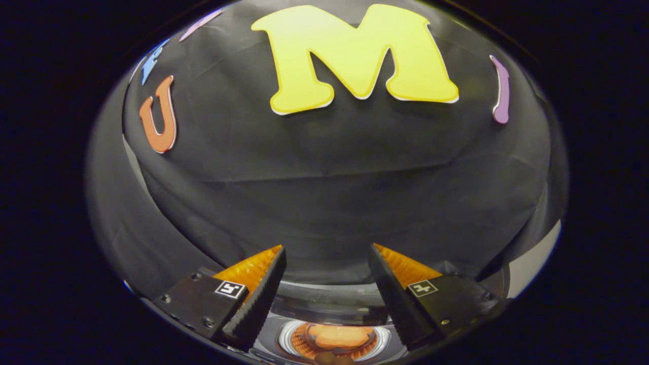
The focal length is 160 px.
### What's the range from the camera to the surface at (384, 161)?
approx. 328 mm

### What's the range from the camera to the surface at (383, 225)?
approx. 480 mm

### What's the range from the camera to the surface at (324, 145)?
approx. 316 mm

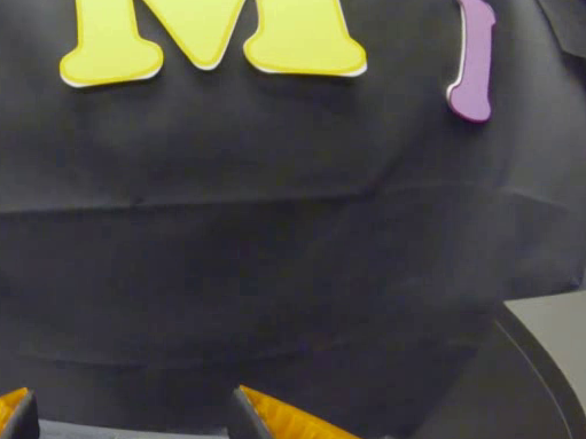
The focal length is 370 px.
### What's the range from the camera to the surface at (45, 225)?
approx. 387 mm

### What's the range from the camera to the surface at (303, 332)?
approx. 589 mm

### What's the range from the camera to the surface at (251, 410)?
approx. 125 mm

